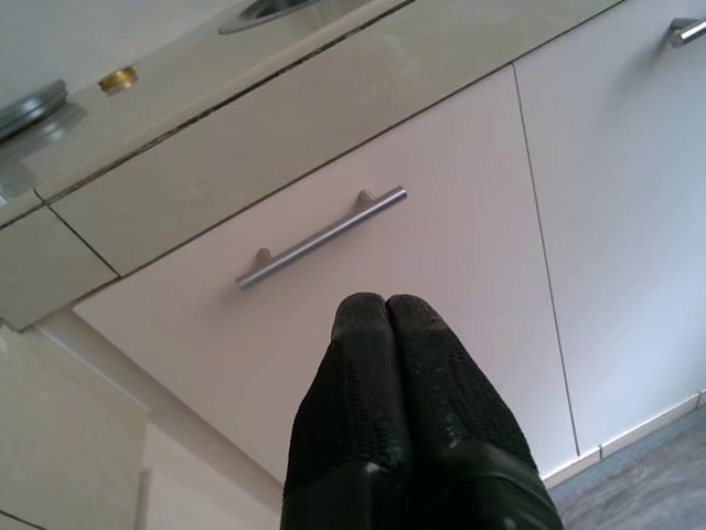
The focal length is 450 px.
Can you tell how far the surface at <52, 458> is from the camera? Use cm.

~28.9 centimeters.

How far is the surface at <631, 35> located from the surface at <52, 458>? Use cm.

~52.1 centimeters.

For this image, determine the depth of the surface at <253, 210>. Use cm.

~32.4 centimeters.

